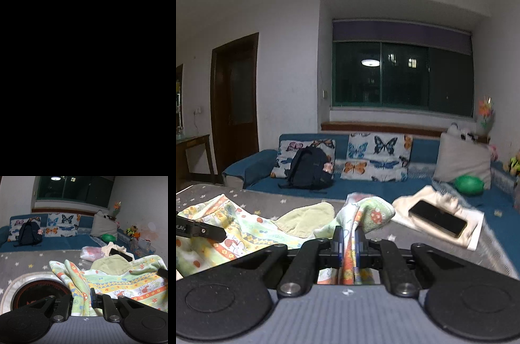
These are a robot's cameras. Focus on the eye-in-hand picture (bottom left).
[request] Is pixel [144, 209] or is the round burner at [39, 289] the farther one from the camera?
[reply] pixel [144, 209]
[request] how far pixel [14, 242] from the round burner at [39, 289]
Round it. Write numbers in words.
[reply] one hundred thirty centimetres
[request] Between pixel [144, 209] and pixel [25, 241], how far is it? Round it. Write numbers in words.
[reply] two hundred eighteen centimetres
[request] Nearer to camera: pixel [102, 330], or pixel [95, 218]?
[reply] pixel [102, 330]
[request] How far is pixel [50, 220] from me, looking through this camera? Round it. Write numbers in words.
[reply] one hundred fifty-four centimetres
